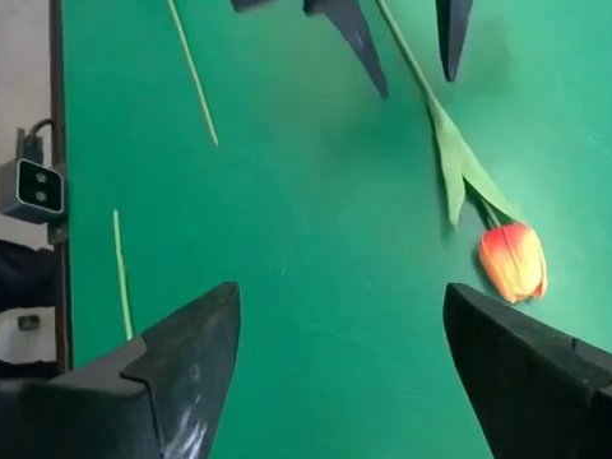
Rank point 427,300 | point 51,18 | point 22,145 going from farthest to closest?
1. point 51,18
2. point 22,145
3. point 427,300

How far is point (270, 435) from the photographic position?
0.923ft

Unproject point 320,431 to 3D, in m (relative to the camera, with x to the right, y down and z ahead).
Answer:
(0.010, 0.134, 0.272)

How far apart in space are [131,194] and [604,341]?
0.368 metres

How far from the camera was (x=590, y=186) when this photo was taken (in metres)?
0.261

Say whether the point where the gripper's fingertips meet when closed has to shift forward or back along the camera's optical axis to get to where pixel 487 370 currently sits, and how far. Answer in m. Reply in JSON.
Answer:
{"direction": "back", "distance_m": 0.025}

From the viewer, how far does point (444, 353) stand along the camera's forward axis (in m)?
0.262

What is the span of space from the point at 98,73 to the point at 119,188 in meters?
0.137

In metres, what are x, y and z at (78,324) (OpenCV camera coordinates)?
(-0.197, 0.082, 0.353)

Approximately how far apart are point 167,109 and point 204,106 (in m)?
0.039

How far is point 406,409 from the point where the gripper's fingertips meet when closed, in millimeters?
186

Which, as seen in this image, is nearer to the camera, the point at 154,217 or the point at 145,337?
the point at 145,337

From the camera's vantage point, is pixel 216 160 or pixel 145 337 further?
pixel 216 160

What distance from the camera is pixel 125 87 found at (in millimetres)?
404

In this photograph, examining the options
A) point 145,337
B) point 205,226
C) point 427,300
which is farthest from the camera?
point 205,226

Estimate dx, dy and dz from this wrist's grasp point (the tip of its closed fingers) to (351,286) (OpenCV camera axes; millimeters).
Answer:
(21, 21, 181)

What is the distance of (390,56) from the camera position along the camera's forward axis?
32.7cm

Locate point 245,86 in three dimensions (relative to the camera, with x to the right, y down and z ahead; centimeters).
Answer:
(-5.3, -12.6, 36.2)

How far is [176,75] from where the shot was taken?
388 millimetres

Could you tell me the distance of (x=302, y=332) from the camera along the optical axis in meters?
0.292

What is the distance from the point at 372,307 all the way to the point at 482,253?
8.0 cm

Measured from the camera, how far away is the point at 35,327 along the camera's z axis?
142.5 centimetres

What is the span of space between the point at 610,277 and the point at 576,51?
15.8cm

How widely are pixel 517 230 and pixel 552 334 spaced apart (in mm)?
183

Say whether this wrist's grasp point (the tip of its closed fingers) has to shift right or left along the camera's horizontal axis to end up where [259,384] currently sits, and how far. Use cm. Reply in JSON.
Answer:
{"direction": "left", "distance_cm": 4.4}

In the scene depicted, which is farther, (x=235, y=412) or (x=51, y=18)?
(x=51, y=18)

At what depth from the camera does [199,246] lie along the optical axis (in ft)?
1.100
